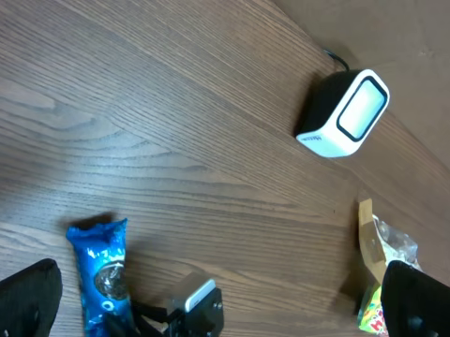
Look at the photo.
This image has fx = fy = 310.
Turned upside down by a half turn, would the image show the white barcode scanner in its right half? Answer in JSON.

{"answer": "no"}

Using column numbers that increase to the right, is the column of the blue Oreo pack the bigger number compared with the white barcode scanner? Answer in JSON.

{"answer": "no"}

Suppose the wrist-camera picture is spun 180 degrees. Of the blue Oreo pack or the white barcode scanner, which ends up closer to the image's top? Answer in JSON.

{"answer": "the blue Oreo pack"}

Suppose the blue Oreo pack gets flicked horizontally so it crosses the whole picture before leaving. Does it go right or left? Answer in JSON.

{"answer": "right"}

